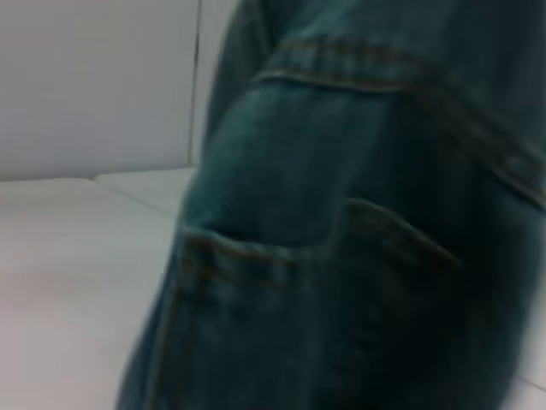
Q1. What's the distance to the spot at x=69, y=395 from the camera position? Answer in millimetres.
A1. 288 millimeters

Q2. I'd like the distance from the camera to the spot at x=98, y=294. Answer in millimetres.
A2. 409 millimeters

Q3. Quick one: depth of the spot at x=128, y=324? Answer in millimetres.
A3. 369 millimeters

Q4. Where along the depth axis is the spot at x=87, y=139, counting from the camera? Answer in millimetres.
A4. 777 millimeters

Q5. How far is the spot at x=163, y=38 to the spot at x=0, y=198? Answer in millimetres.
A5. 347 millimeters

